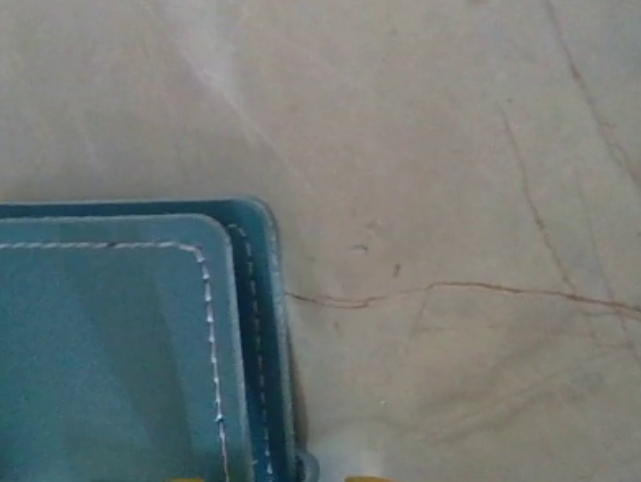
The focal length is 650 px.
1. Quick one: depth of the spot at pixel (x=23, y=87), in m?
0.110 meters
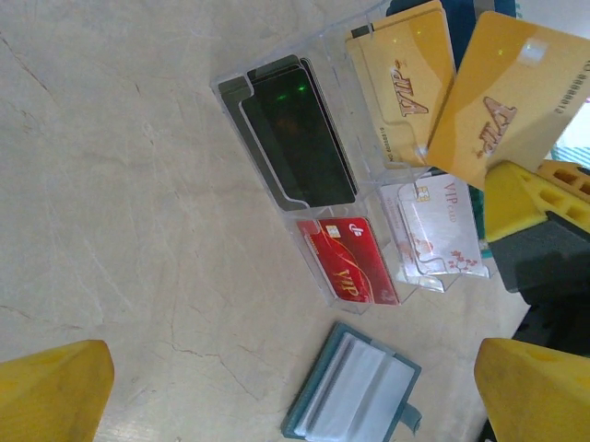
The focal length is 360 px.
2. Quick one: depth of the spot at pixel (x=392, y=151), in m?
0.224 meters
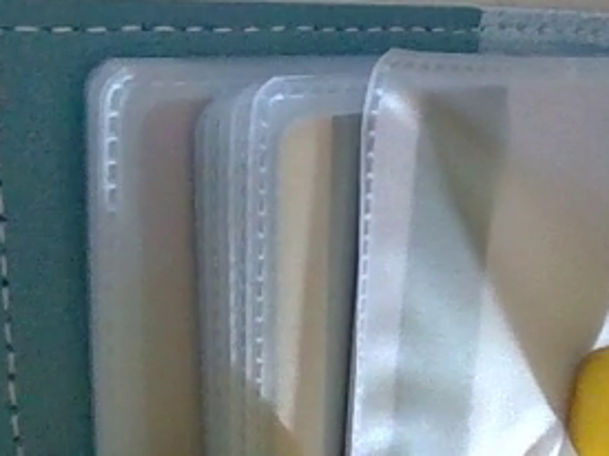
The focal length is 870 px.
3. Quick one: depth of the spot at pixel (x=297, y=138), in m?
0.083 meters
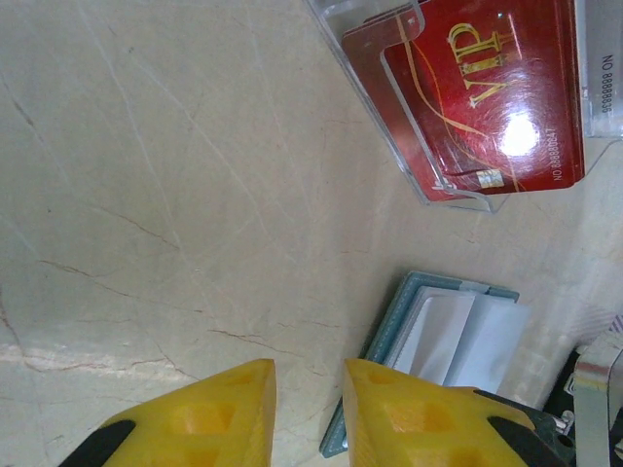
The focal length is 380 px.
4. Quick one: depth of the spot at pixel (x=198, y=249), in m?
0.112 meters
